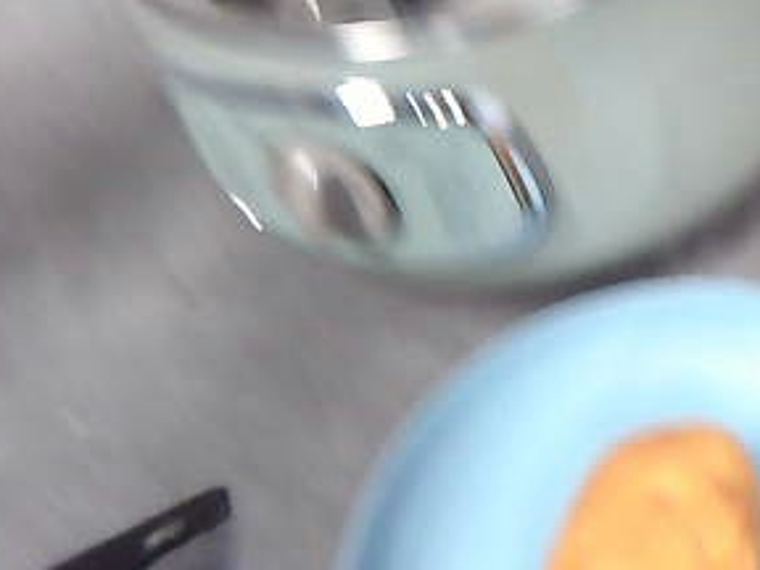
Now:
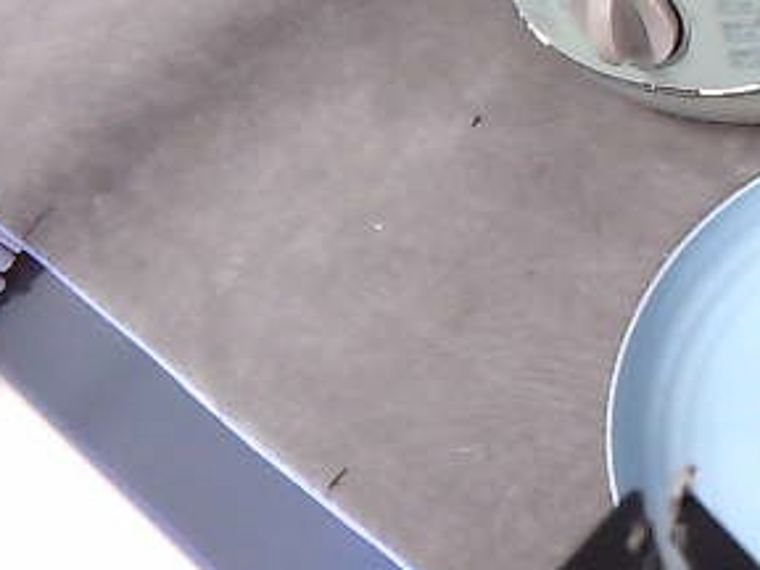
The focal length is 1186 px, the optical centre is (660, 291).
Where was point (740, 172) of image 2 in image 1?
[470, 342]
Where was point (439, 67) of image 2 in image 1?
[139, 236]
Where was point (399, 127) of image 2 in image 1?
[93, 305]
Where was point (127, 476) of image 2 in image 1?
out of view
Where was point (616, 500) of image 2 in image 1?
out of view
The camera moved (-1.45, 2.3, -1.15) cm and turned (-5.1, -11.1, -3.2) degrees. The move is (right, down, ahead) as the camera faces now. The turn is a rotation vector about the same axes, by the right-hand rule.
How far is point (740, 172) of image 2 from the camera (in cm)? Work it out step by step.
Same point in image 1: (470, 342)
Lens distortion: small
Corrected for the turn = (470, 342) rotated by (5.1, 11.1, 3.2) degrees = (702, 232)
Parallax in y = 232 − 172 = 60 px
Pixels from centre = 232 − 291 = -59 px
Depth = (focal length × move down − pixels from centre × move ahead) ÷ parallax = (1186 × 2.3 − (-59) × (-1.15)) ÷ 60 = (2727.8 − 67.85) ÷ 60 = 2659.95 ÷ 60 = 44.3 cm
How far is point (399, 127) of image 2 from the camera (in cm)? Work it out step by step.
Same point in image 1: (93, 305)
Lens distortion: small
Corrected for the turn = (93, 305) rotated by (5.1, 11.1, 3.2) degrees = (356, 178)
Parallax in y = 178 − 127 = 51 px
Pixels from centre = 178 − 291 = -113 px
Depth = (focal length × move down − pixels from centre × move ahead) ÷ parallax = (1186 × 2.3 − (-113) × (-1.15)) ÷ 51 = (2727.8 − 129.95) ÷ 51 = 2597.85 ÷ 51 = 50.9 cm
